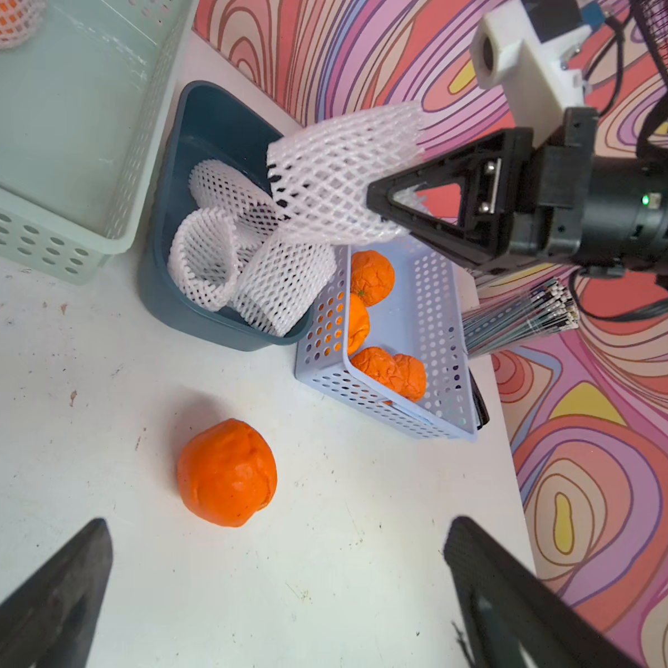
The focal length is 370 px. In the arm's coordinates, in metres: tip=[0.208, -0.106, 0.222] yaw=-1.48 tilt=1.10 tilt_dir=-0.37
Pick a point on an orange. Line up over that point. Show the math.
Orange: pixel (227, 467)
Spot straight below the gripper: (59, 531)
Gap right in the image ~ 0.085 m
Gap up in the image ~ 0.037 m
Image right, in the arm's axes = (cos(yaw), sin(yaw)) = (cos(-1.48), sin(-1.48)) = (0.091, -0.996)
Image up, in the arm's axes = (-sin(yaw), cos(yaw)) = (0.996, 0.091)
Move = gap right * image right + gap up * image up = 0.085 * (0.091, -0.996) + 0.037 * (0.996, 0.091) = (0.045, -0.081) m
Target = tip + move = (0.208, -0.106) + (0.045, -0.081) = (0.253, -0.187) m
Length of the move = sqrt(0.045**2 + (-0.081)**2) = 0.093 m
Lined up to begin with (within 0.02 m)? 0.093 >= 0.02, so no
